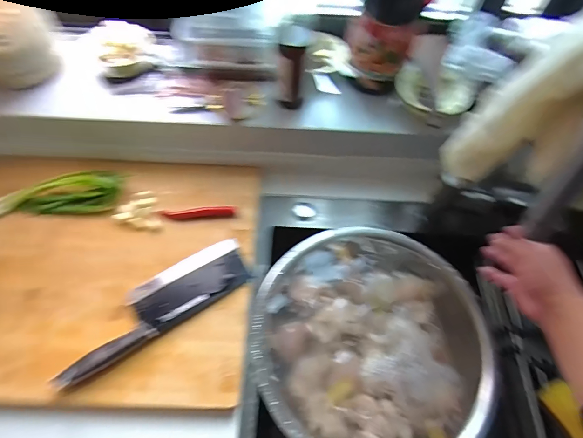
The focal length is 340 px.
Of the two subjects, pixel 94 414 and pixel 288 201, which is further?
pixel 288 201

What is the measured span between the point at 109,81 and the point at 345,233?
0.500 m

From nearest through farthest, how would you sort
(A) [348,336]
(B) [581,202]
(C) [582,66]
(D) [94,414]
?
(C) [582,66]
(D) [94,414]
(A) [348,336]
(B) [581,202]

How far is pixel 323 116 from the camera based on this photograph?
0.625m

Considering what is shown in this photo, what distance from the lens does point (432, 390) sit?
50.4 centimetres

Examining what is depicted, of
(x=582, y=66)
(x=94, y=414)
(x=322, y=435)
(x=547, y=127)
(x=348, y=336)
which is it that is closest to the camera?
(x=582, y=66)

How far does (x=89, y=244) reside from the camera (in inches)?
22.13

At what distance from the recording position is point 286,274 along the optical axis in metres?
0.572

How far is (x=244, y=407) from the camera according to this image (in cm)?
47.3

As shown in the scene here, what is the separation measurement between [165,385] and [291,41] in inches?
21.04

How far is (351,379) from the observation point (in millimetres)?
530

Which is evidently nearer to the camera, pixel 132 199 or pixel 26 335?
pixel 26 335

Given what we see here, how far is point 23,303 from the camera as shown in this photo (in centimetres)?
51.6

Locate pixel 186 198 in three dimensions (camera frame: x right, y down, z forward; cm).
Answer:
(-19.0, -3.7, 61.6)

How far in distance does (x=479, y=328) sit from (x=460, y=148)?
316 mm

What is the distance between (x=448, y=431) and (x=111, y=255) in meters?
0.575

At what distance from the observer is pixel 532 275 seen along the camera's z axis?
1.359 ft

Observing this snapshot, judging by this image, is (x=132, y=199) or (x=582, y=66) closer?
(x=582, y=66)

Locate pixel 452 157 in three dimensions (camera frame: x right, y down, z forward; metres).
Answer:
(0.203, -0.077, 0.429)

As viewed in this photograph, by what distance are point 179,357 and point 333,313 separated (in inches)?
9.53

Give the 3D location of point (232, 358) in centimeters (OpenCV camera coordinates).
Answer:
(-8.4, 19.9, 48.6)

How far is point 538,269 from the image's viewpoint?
1.341ft

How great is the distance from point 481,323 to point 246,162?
505 mm
